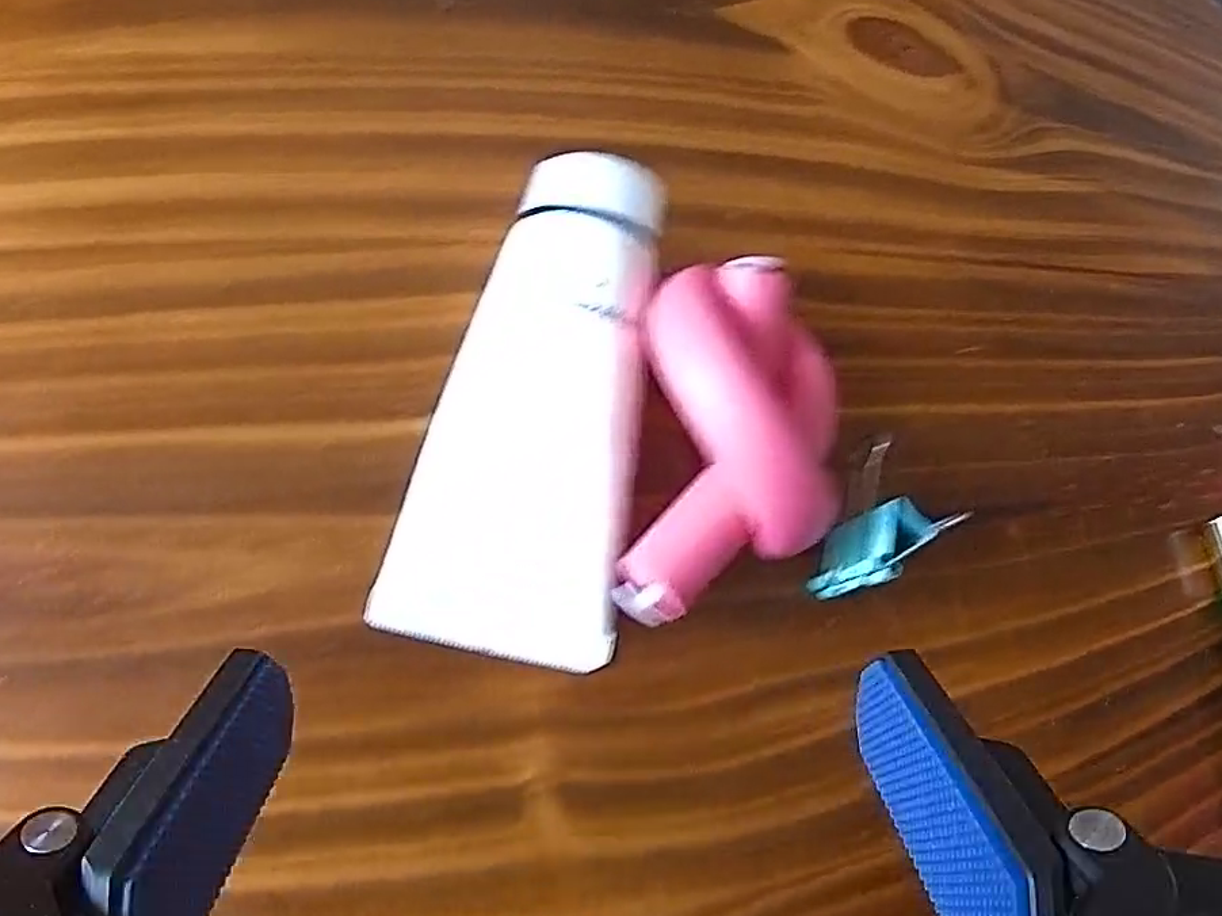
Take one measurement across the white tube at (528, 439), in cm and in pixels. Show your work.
Physical span ≈ 10.1 cm
Endpoints: (484, 651), (590, 153)
Span in the image = √((590 − 484)² + (651 − 153)²) = 509 px
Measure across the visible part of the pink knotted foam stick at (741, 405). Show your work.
Physical span ≈ 6.2 cm
Endpoints: (724, 566), (758, 258)
Span in the image = √((758 − 724)² + (566 − 258)²) = 310 px
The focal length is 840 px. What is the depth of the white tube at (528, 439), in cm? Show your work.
Distance from the camera = focal length × physical span / span in the image = 840 × 10.1 / 509 = 16.7 cm
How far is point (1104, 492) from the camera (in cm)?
20.6
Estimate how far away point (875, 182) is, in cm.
21.9
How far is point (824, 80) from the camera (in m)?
0.228
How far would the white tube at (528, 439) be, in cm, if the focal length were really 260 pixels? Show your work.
Distance from the camera = focal length × physical span / span in the image = 260 × 10.1 / 509 = 5.2 cm
